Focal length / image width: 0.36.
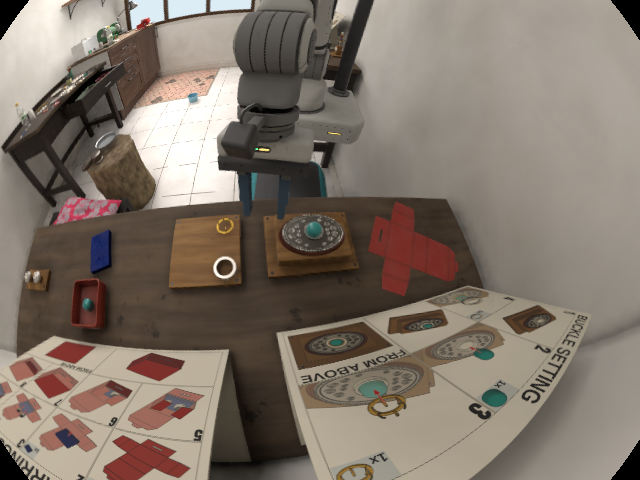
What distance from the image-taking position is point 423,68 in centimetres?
56.7

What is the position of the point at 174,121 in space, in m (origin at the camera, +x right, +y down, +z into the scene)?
(-1.401, -1.141, 1.666)

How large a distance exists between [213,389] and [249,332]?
12.6 centimetres

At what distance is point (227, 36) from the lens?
1.972m

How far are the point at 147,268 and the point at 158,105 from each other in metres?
2.601

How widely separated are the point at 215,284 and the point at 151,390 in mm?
196

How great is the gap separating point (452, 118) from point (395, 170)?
0.353 metres

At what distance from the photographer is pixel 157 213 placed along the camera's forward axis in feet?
1.255

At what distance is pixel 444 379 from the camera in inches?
6.70

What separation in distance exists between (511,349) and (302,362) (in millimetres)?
254

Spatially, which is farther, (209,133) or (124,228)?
(209,133)

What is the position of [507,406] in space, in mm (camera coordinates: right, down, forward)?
(155, 138, 105)

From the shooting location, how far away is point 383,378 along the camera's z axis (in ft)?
0.638

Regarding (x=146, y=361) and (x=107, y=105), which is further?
(x=107, y=105)

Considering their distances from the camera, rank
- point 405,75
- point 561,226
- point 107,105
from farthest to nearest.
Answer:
1. point 107,105
2. point 405,75
3. point 561,226

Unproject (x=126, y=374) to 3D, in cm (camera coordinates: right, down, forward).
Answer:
(-25.8, 18.0, 18.6)

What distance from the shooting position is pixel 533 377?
0.120m

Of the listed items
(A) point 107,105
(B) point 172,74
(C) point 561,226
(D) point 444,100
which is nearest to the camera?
(C) point 561,226

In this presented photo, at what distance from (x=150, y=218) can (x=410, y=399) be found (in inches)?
20.26

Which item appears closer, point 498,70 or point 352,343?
point 352,343

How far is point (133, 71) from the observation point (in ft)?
4.611

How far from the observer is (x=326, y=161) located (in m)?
1.590

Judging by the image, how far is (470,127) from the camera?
46.2cm
